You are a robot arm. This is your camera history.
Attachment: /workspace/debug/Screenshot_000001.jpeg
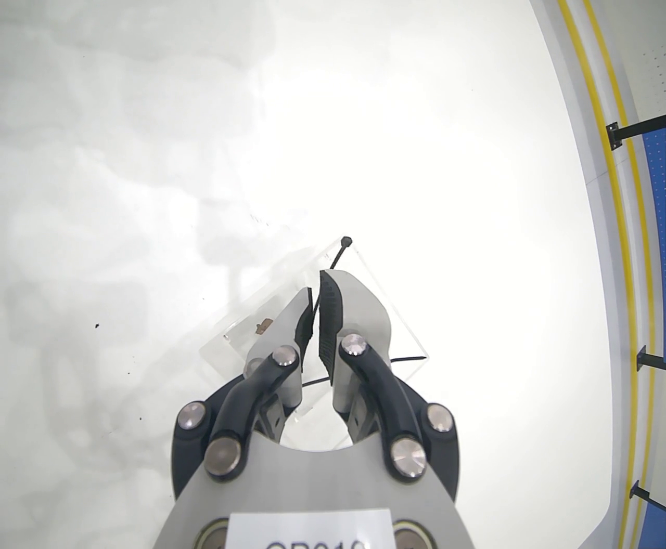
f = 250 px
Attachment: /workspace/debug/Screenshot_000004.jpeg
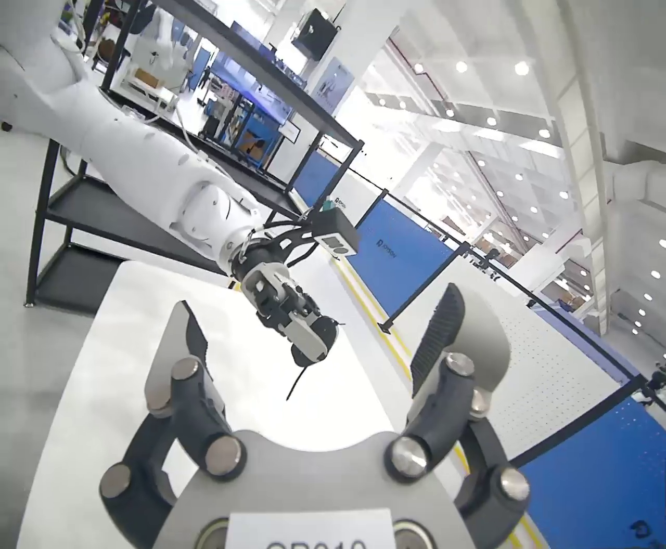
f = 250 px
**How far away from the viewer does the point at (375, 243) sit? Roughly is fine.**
217 centimetres

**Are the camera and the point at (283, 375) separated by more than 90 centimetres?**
No

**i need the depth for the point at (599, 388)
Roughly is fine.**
111 centimetres

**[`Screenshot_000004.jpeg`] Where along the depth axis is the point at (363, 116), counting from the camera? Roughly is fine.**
498 centimetres

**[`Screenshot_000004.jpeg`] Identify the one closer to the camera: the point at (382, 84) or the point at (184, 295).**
The point at (184, 295)

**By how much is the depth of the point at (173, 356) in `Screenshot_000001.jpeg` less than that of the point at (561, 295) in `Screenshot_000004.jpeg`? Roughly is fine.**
470 centimetres

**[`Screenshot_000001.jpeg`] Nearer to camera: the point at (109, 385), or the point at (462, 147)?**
The point at (109, 385)

